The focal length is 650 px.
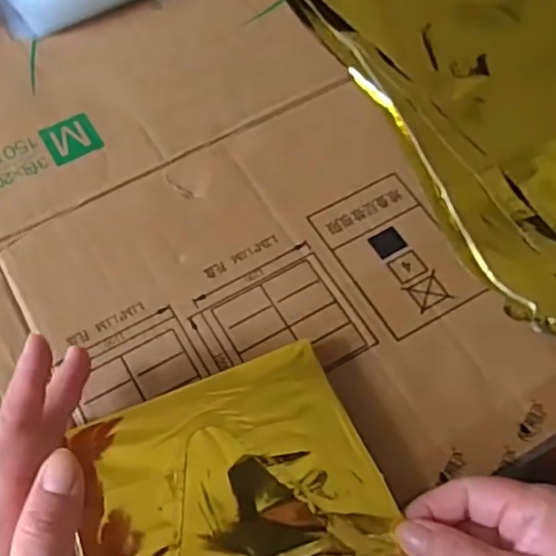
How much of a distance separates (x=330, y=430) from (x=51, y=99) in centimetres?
28.3

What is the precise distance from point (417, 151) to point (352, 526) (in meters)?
0.231

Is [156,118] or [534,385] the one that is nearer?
[534,385]

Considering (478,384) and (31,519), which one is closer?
(31,519)

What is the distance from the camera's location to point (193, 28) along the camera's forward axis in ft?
1.522

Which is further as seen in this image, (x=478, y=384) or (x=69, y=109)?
(x=69, y=109)

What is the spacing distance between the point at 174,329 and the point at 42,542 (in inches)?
6.38

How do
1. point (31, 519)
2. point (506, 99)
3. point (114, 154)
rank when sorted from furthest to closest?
point (506, 99)
point (114, 154)
point (31, 519)

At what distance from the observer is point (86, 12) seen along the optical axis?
0.463 meters

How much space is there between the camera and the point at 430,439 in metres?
0.352

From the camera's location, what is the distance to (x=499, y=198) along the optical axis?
41.5 centimetres

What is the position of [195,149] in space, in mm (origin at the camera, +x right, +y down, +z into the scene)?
(-54, -82, 413)

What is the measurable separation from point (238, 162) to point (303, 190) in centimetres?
4.4

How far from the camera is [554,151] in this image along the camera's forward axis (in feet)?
1.454

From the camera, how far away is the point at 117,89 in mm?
435

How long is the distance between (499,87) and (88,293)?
0.295 metres

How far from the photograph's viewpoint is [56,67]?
1.442ft

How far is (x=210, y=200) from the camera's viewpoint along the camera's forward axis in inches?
15.70

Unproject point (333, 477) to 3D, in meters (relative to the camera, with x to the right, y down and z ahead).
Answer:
(0.025, 0.096, 0.320)

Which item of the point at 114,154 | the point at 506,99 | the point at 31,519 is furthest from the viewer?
the point at 506,99

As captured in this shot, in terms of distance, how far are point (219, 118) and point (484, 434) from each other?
245 millimetres

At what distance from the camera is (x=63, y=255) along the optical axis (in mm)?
370

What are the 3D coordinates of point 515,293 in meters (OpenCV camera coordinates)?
(0.130, 0.009, 0.390)
